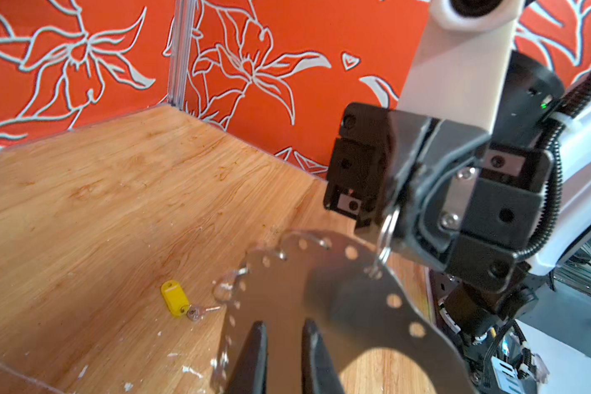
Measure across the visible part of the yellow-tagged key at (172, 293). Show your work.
Physical size ~ 4.6 cm
Edges: (167, 281), (183, 314)
Size in pixels = sqrt((183 - 167)**2 + (314 - 281)**2) = 37 px
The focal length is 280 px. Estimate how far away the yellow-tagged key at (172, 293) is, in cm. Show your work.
Depth = focal length * physical size / size in pixels = 280 * 4.6 / 37 = 34.8 cm
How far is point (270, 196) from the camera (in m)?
0.572
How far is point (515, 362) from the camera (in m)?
0.419
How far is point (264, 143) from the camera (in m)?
0.807
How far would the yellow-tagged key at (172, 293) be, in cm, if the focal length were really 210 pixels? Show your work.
Depth = focal length * physical size / size in pixels = 210 * 4.6 / 37 = 26.1 cm
